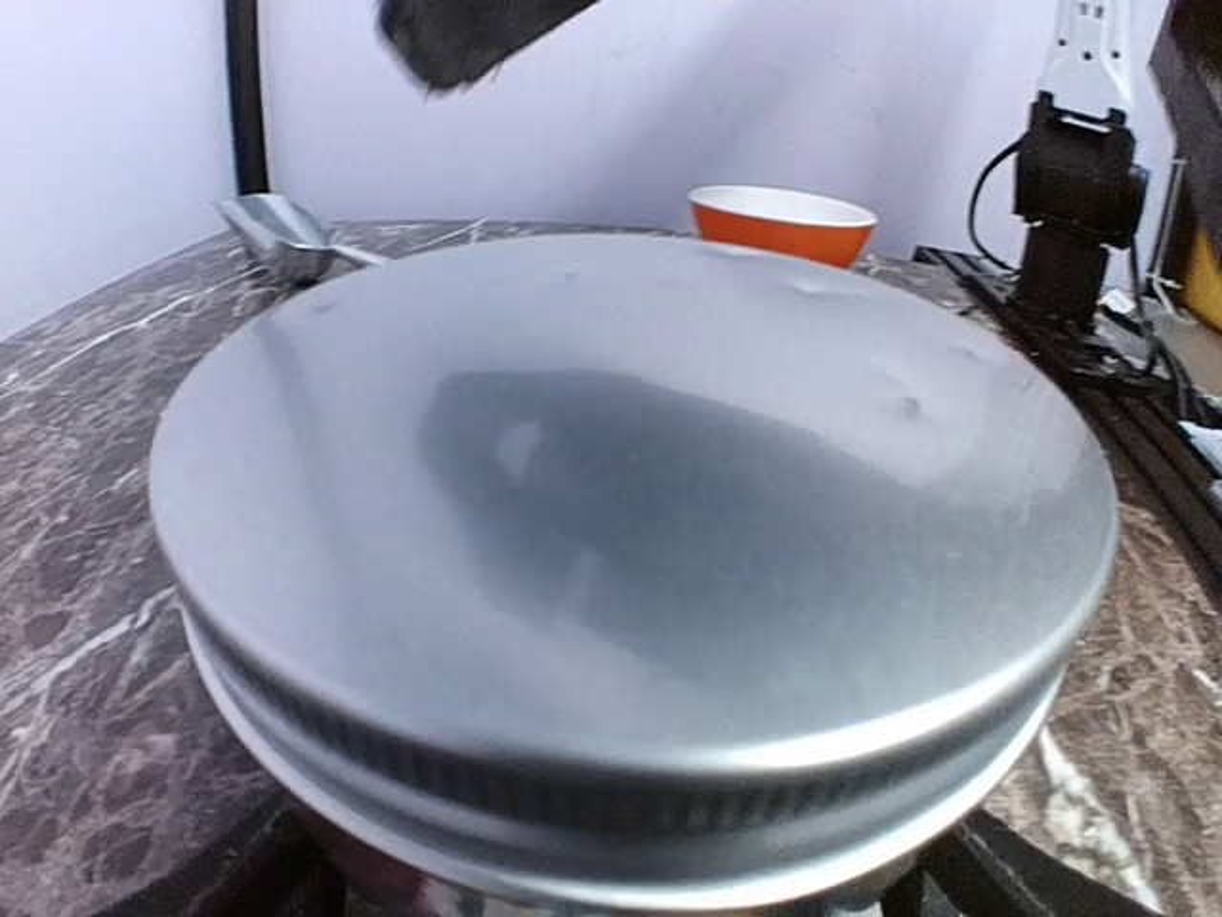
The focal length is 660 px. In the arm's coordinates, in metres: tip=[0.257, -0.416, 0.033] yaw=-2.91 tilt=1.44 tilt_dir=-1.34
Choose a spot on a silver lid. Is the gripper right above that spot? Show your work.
Silver lid: at (625, 516)
Going straight down, the gripper lands at: (610, 809)
Error right in the image ~ 0.000 m
Error up in the image ~ -0.009 m (measured in the arm's xy plane; from this camera angle, the point appears above the landing spot)
Image right, in the arm's axes = (cos(yaw), sin(yaw)) = (cos(-2.91), sin(-2.91)) = (-0.973, -0.230)
Image up, in the arm's axes = (-sin(yaw), cos(yaw)) = (0.230, -0.973)
Move = error right * image right + error up * image up = 0.000 * (-0.973, -0.230) + (-0.009) * (0.230, -0.973) = (-0.002, 0.009) m
Goal = tip + move = (0.257, -0.416) + (-0.002, 0.009) = (0.255, -0.407) m
Length of the move = sqrt((-0.002)**2 + 0.009**2) = 0.009 m
Lined up (within 0.02 m)? 0.009 < 0.02, so yes
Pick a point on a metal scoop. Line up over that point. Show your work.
Metal scoop: at (281, 234)
Going straight down, the gripper lands at: (610, 809)
Error right in the image ~ -0.208 m
Error up in the image ~ 0.347 m
Image right, in the arm's axes = (cos(yaw), sin(yaw)) = (cos(-2.91), sin(-2.91)) = (-0.973, -0.230)
Image up, in the arm's axes = (-sin(yaw), cos(yaw)) = (0.230, -0.973)
Move = error right * image right + error up * image up = -0.208 * (-0.973, -0.230) + 0.347 * (0.230, -0.973) = (0.282, -0.290) m
Goal = tip + move = (0.257, -0.416) + (0.282, -0.290) = (0.539, -0.706) m
Length of the move = sqrt(0.282**2 + (-0.290)**2) = 0.405 m
Lined up before the move (within 0.02 m)? 0.405 >= 0.02, so no
